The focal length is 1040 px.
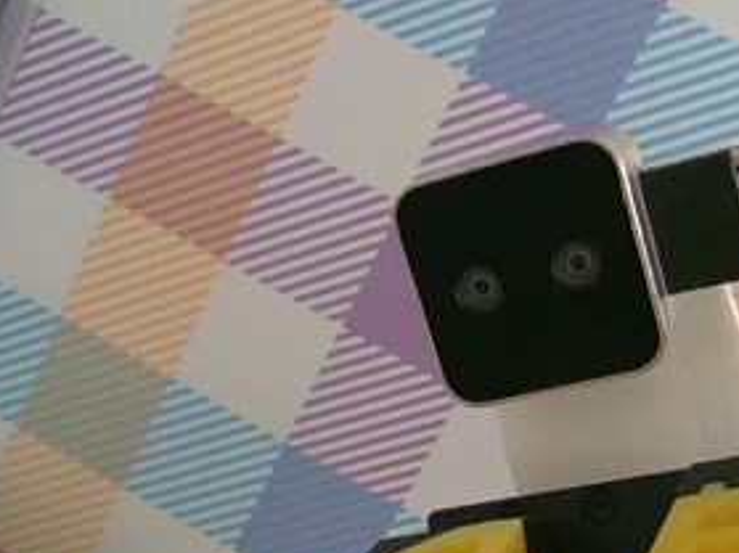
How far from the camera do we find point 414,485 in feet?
2.213

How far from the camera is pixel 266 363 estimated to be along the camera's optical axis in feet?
2.282

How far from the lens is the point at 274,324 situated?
0.692 m

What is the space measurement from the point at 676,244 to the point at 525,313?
0.096 feet

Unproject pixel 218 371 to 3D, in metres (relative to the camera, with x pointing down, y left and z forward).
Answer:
(0.064, 0.098, 0.705)

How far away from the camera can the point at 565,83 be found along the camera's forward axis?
2.053 ft

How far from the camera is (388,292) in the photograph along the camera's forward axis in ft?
2.193

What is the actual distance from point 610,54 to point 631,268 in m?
0.475

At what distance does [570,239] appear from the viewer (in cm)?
17.4

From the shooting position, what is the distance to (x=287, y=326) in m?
0.689

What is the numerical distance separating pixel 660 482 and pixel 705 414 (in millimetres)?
21

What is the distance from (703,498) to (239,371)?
1.881ft

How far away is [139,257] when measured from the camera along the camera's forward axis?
714mm

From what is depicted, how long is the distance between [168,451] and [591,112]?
1.178 ft

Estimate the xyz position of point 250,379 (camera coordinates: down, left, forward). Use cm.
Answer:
(6.9, 7.7, 70.0)

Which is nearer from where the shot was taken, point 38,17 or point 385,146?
point 385,146

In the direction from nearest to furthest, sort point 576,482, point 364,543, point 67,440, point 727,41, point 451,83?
point 576,482, point 727,41, point 451,83, point 364,543, point 67,440

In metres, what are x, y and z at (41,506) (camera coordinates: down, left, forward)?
(0.163, 0.228, 0.752)

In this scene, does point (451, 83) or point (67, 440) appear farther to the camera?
point (67, 440)

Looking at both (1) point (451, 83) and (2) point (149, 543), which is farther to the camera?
(2) point (149, 543)

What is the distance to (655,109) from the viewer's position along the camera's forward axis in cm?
61.2

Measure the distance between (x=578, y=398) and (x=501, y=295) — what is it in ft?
0.085

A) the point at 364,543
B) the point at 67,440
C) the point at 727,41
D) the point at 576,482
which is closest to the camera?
the point at 576,482
